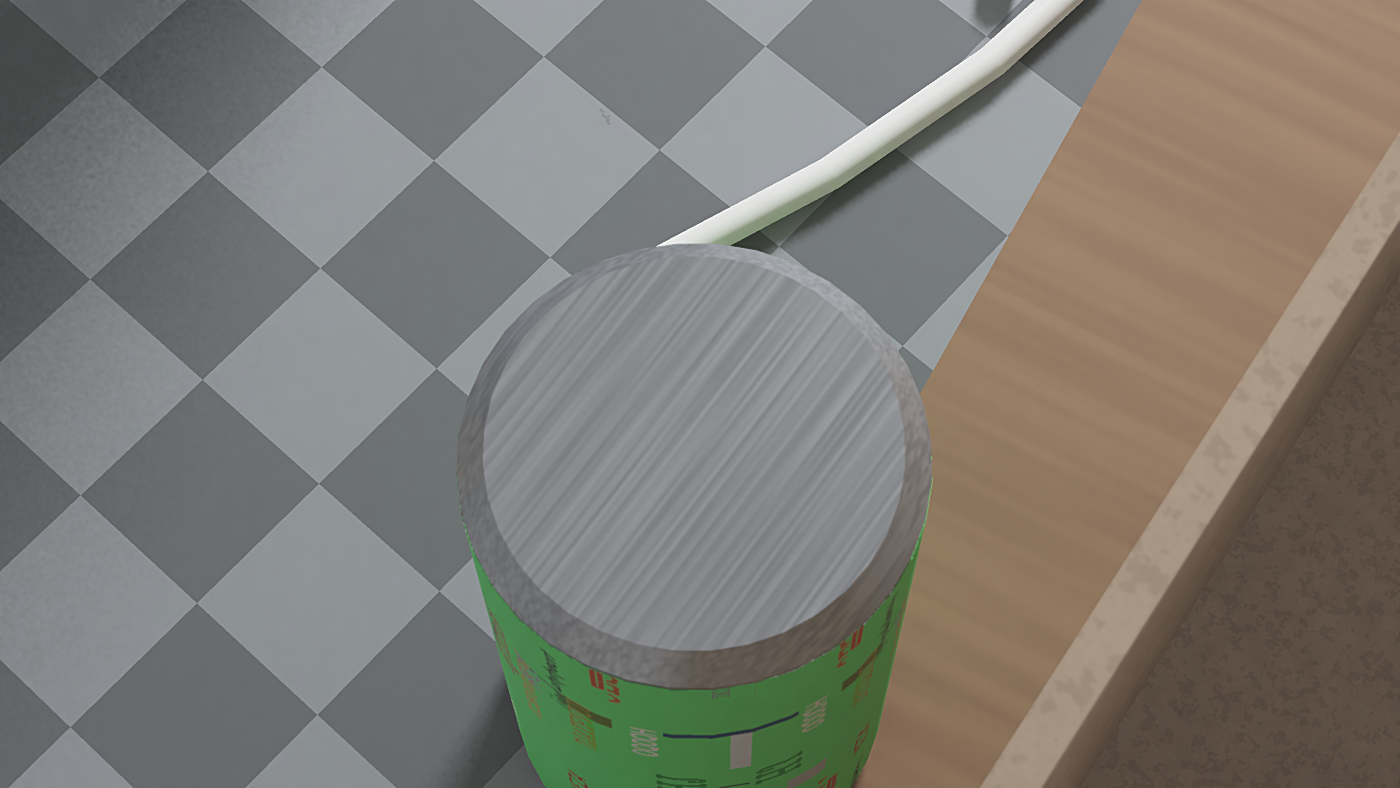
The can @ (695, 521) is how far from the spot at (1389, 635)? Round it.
17 cm
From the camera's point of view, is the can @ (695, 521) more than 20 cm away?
yes
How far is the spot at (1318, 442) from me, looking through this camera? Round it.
48 cm
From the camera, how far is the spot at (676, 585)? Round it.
34 cm
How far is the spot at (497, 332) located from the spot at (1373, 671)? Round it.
17 cm
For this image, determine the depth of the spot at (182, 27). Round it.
52 cm
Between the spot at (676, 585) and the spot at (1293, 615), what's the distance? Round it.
17 cm
